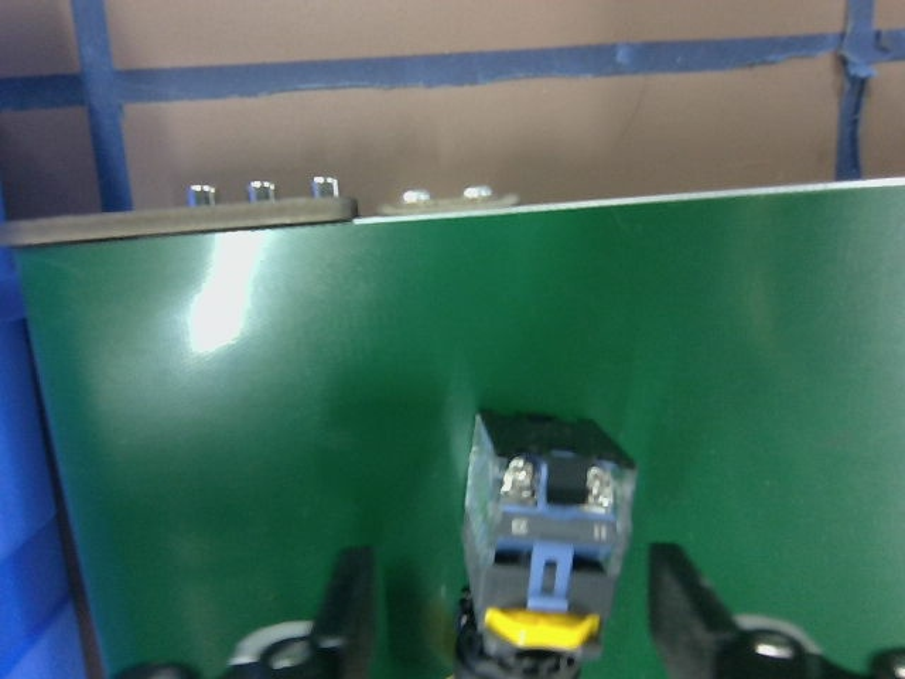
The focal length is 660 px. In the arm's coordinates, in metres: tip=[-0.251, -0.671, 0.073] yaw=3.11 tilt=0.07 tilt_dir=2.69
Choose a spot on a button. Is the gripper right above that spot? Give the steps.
Button: pixel (549, 524)
Spot straight below the gripper: (507, 577)
Gap right in the image ≈ 0.006 m
Gap up in the image ≈ 0.022 m
Image right, in the arm's axes = (cos(yaw), sin(yaw)) = (cos(3.11), sin(3.11)) = (-1.000, 0.032)
Image up, in the arm's axes = (-sin(yaw), cos(yaw)) = (-0.032, -1.000)
Move = gap right × image right + gap up × image up = 0.006 × (-1.000, 0.032) + 0.022 × (-0.032, -1.000) = (-0.007, -0.022) m
New position = tip + move = (-0.251, -0.671) + (-0.007, -0.022) = (-0.258, -0.693) m
Length of the move = √((-0.007)² + (-0.022)²) = 0.023 m
Lined up (within 0.02 m)? 0.023 ≥ 0.02, so no
